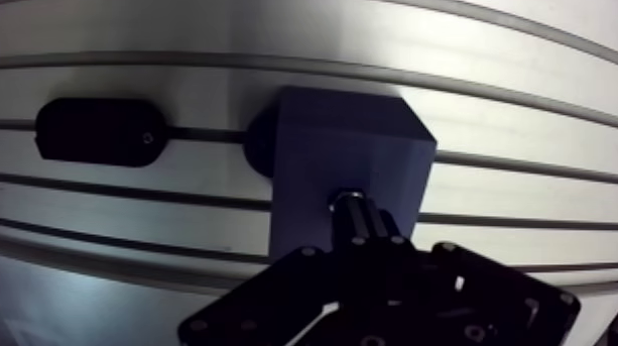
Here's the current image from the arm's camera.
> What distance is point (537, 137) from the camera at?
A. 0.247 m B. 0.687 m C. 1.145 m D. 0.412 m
A.
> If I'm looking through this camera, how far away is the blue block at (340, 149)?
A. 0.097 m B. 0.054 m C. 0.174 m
C.
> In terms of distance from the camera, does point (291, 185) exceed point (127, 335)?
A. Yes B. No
B.
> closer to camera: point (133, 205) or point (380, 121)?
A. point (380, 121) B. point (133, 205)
A.
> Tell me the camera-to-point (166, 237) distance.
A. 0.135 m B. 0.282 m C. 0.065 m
B.
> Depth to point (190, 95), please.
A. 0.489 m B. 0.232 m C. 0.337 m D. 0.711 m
B.
